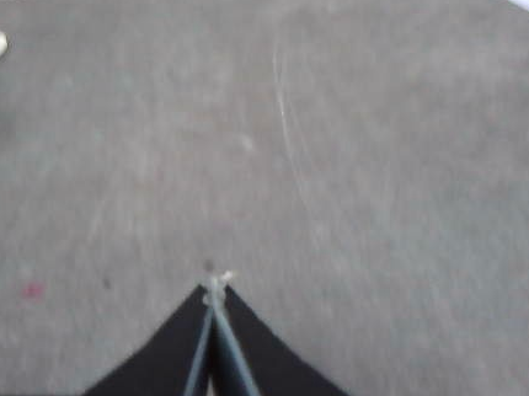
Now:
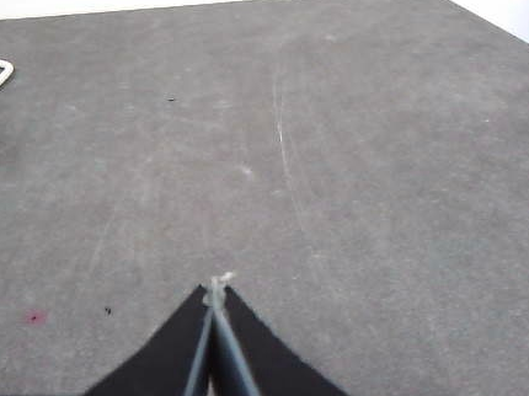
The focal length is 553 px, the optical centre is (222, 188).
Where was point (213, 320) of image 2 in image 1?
on the gripper
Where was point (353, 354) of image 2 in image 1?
[356, 325]
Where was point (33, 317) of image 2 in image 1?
[31, 291]
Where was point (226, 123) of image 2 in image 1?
[226, 95]
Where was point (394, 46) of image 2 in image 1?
[397, 15]
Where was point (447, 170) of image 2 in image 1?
[451, 139]
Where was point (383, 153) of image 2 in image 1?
[386, 123]
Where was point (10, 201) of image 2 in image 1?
[5, 175]
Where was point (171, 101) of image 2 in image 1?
[169, 74]
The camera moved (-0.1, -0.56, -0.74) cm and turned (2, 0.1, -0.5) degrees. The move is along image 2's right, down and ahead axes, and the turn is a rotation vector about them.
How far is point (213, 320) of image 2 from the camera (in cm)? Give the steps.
In image 1: it moves with the camera, so can't triangulate
Estimated depth ≈ 11.0 cm
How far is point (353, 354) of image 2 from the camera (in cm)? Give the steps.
In image 1: (356, 325)
Lens distortion: small
With the camera's turn undone = (356, 325) rotated by (-2, -0.1, 0.5) degrees = (355, 347)
Parallax in y = 347 - 354 = -7 px, too small to triangulate
Estimated depth ≈ 25.7 cm
